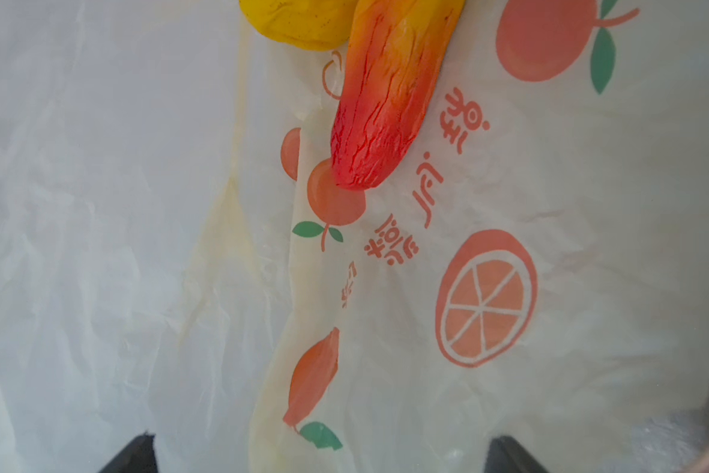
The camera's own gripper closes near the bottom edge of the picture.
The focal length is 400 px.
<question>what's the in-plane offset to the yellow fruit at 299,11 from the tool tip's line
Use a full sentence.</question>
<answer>Lining up the fingers on the yellow fruit at 299,11 means moving them 1.8 centimetres to the left and 8.8 centimetres up.</answer>
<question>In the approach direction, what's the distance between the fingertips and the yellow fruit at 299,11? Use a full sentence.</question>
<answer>Only counting the approach direction, the yellow fruit at 299,11 is forward of the fingertip plane by 19.2 centimetres.</answer>
